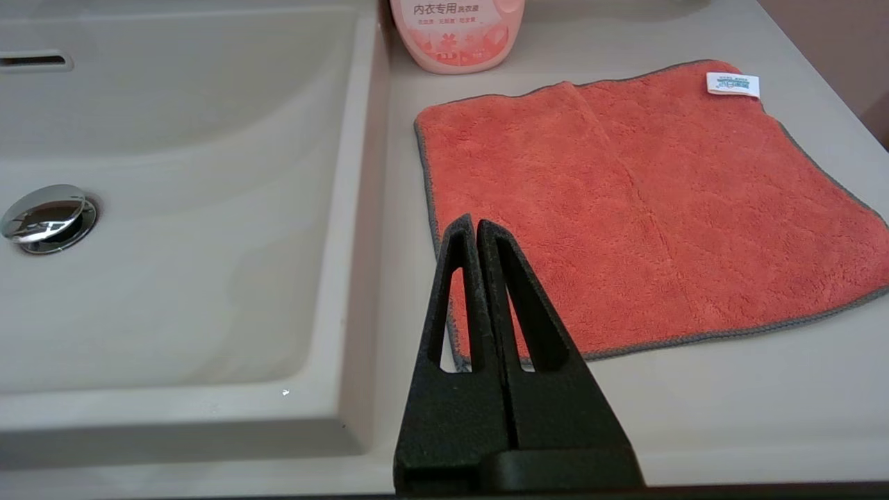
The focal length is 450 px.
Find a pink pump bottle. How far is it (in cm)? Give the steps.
Pixel: (454, 35)
Edge pixels: (401, 37), (516, 37)
Span in the image = 516 - 401 = 115 px
True span ~ 9.0 cm
Depth = focal length * true span / span in the image = 450 * 9.0 / 115 = 35.2 cm
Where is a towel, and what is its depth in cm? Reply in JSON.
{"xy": [646, 207], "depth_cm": 29.3}
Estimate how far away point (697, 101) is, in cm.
34.3
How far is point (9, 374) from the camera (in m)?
0.295
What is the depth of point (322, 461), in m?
0.225
